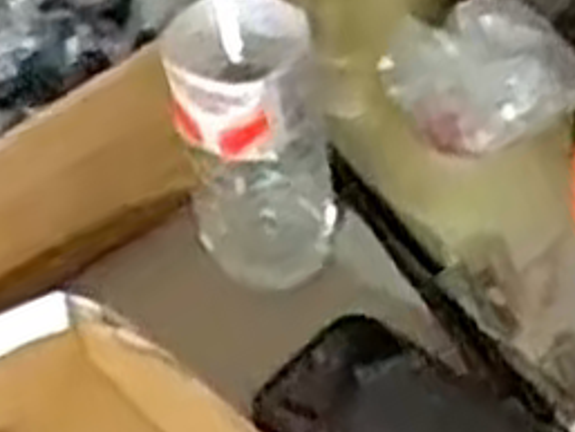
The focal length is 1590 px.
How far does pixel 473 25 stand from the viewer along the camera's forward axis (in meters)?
0.85

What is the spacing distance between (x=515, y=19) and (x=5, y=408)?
329 mm

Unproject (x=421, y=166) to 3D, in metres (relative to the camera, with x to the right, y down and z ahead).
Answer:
(0.073, -0.027, 0.863)

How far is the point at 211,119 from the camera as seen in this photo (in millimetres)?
753

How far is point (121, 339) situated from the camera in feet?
2.48

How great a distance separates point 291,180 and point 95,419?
16.1 centimetres

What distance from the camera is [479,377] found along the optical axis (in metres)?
0.78

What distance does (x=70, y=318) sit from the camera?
0.78 m

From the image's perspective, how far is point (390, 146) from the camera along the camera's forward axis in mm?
873

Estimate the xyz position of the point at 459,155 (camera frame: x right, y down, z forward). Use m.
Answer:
(0.092, -0.032, 0.851)

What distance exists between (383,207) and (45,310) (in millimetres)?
195

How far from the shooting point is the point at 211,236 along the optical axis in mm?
847

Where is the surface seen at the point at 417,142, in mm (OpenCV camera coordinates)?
(71, -40, 864)

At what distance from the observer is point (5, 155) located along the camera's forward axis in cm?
77.4

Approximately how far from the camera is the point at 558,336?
78.5 cm

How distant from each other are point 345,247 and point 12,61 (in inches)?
7.73

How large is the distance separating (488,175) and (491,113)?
1.43 inches
